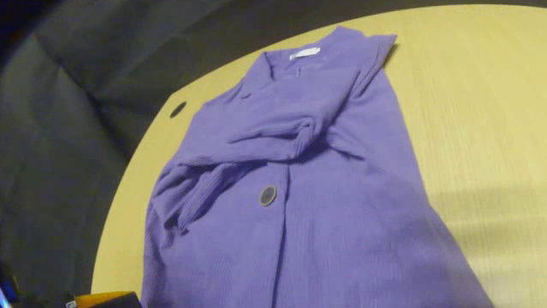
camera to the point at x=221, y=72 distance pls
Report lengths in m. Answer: 0.70 m.
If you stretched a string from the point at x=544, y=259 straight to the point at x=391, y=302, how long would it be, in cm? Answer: 10 cm.
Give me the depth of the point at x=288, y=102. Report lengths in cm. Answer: 32 cm.
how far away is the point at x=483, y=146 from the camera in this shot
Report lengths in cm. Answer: 17 cm.
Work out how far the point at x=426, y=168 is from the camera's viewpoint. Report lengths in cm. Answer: 19 cm.
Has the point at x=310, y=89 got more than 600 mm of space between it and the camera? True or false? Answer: False.
